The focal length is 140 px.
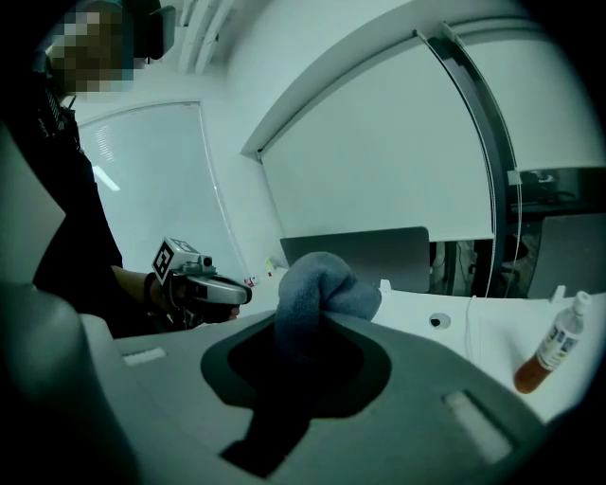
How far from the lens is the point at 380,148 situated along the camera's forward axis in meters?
0.48

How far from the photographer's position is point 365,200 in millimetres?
609

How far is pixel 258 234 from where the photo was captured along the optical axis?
1.05 meters

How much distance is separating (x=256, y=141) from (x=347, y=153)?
2.143 ft

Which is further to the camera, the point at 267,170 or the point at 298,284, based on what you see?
the point at 267,170

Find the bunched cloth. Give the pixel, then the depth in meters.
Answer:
(322,281), 0.098 meters

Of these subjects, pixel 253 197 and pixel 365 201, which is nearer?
pixel 365 201

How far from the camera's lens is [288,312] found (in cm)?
8.4

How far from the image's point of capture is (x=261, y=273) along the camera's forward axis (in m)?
1.05

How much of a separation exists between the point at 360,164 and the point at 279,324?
67.4 cm

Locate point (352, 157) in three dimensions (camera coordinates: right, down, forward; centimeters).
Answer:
(22.2, -37.1, 58.0)

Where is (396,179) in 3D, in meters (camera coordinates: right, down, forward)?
(0.367, -0.238, 0.486)

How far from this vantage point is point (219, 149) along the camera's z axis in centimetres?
87.1

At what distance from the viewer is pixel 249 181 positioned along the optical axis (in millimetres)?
1011

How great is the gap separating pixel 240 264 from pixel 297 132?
0.96m

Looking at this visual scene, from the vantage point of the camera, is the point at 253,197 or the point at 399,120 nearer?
the point at 399,120

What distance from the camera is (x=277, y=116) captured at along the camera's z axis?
67.0cm

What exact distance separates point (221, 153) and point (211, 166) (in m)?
0.12
